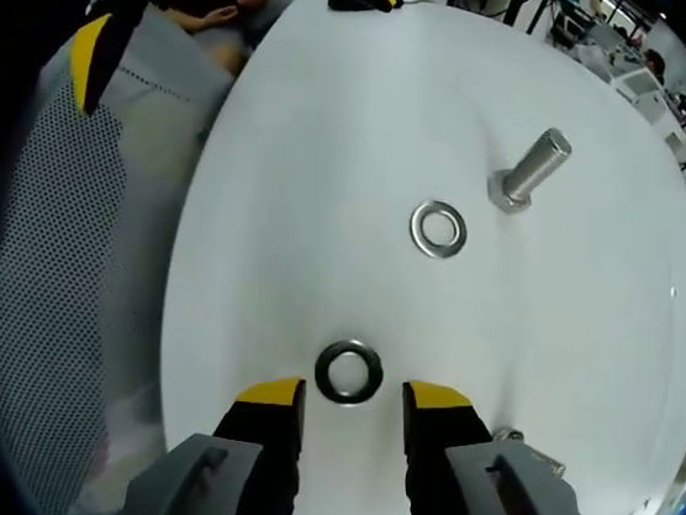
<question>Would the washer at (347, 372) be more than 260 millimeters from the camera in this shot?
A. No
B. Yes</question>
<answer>A. No</answer>
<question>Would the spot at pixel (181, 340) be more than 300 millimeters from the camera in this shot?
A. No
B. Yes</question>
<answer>A. No</answer>
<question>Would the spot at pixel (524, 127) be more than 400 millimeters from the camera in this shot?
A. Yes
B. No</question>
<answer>B. No</answer>
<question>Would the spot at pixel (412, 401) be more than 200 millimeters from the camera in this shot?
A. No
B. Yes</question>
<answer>A. No</answer>
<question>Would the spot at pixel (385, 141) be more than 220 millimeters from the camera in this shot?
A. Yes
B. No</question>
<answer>B. No</answer>
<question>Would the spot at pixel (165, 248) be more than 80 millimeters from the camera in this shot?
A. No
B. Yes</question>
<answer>B. Yes</answer>
